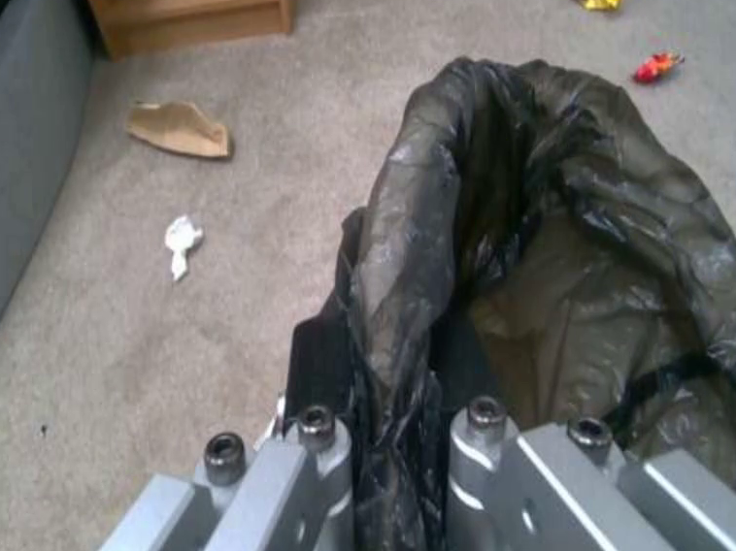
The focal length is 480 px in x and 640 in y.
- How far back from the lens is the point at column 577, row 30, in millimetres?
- about 906 millimetres
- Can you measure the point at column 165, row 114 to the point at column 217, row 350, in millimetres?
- about 381 millimetres
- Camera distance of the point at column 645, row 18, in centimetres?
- about 91.1 centimetres
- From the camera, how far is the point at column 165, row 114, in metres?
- about 0.813 metres
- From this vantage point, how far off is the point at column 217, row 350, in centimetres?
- about 61.1 centimetres
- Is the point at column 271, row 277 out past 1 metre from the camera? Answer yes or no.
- no
